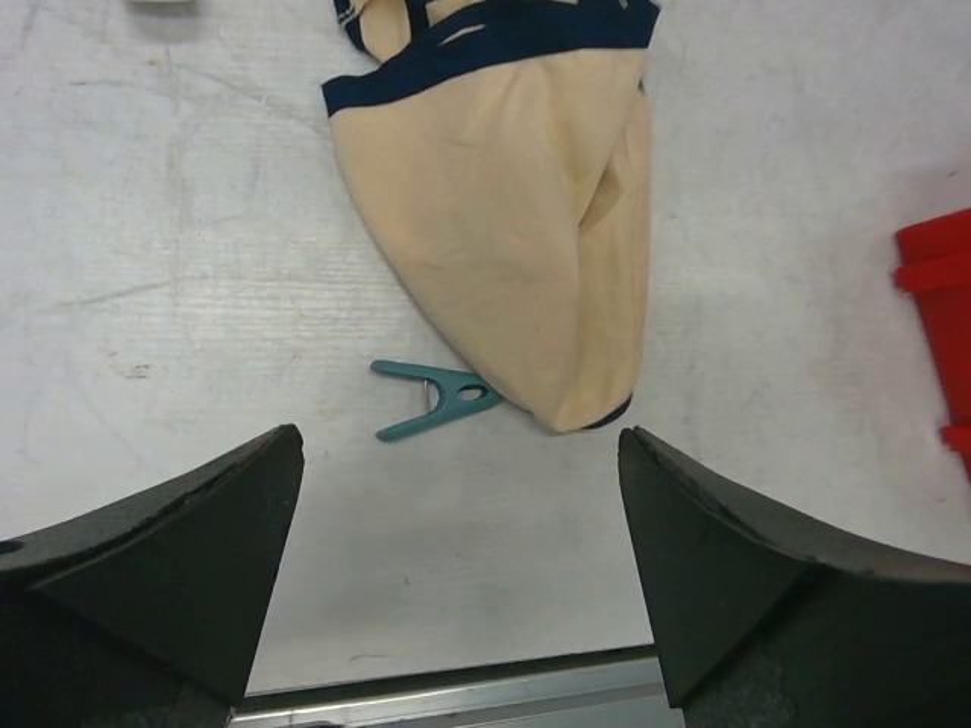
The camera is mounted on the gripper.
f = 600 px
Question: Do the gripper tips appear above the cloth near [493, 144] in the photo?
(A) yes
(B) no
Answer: B

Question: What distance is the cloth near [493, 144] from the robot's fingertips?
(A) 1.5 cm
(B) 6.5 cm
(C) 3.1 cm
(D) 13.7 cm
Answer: D

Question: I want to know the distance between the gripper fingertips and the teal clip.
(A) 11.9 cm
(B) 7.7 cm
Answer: A

